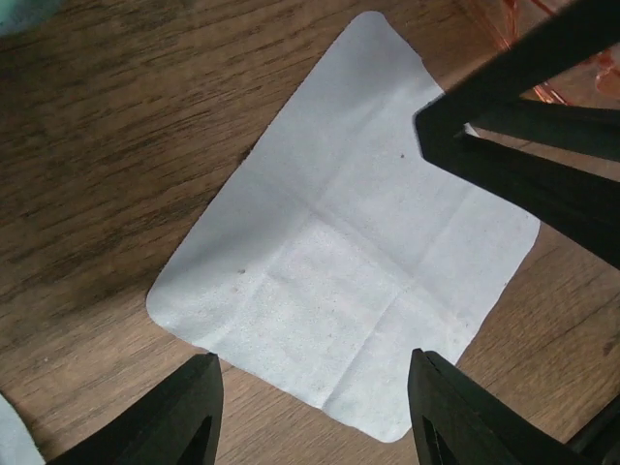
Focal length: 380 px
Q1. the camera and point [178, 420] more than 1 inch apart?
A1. Yep

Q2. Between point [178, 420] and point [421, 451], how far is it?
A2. Around 2.2 inches

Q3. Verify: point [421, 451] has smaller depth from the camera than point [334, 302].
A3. Yep

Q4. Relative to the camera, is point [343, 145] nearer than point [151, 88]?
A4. Nope

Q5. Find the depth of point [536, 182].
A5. Around 3.5 inches

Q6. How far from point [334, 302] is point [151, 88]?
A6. Around 3.9 inches

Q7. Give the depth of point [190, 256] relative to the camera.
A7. Around 5.0 inches

